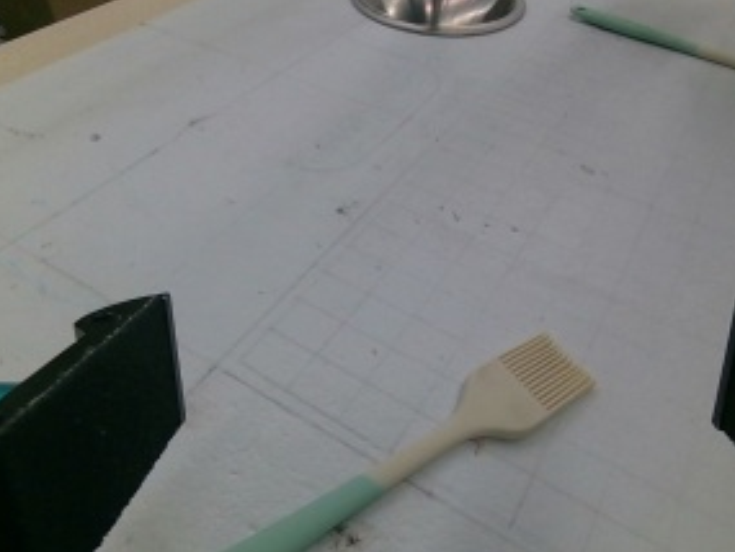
i need the depth for the spot at pixel x=331, y=86
Answer: 37.4 cm
i need the depth for the spot at pixel x=542, y=542
Answer: 17.9 cm
i need the depth for the spot at pixel x=297, y=153
Answer: 32.2 cm
i need the depth for the spot at pixel x=269, y=290
Answer: 25.2 cm
i need the depth for the spot at pixel x=197, y=540
Answer: 17.9 cm
